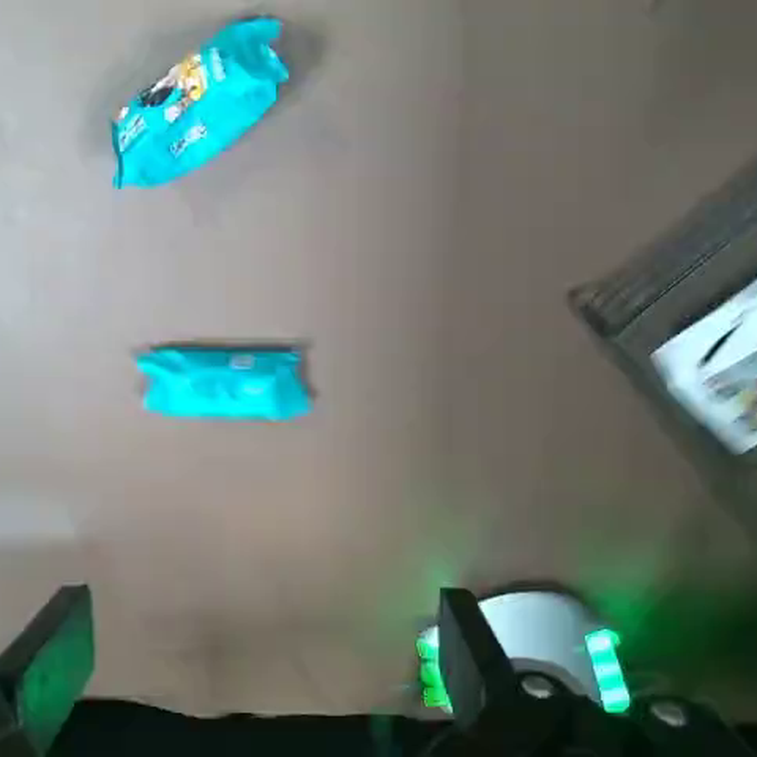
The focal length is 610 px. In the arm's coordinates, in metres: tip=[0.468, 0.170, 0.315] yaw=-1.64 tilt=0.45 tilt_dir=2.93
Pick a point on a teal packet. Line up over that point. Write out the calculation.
Teal packet: at (208, 101)
Spot straight below the gripper: (321, 221)
Offset right in the picture ≈ -0.062 m
Offset up in the picture ≈ 0.080 m
Picture right, in the arm's axes = (cos(yaw), sin(yaw)) = (cos(-1.64), sin(-1.64)) = (-0.069, -0.998)
Picture up, in the arm's axes = (-sin(yaw), cos(yaw)) = (0.998, -0.069)
Move = offset right · picture right + offset up · picture up = -0.062 · (-0.069, -0.998) + 0.080 · (0.998, -0.069) = (0.084, 0.056) m
Goal = tip + move = (0.468, 0.170) + (0.084, 0.056) = (0.552, 0.226) m
Length of the move = √(0.084² + 0.056²) = 0.101 m
Lined up to begin with (within 0.02 m)? 0.101 ≥ 0.02, so no
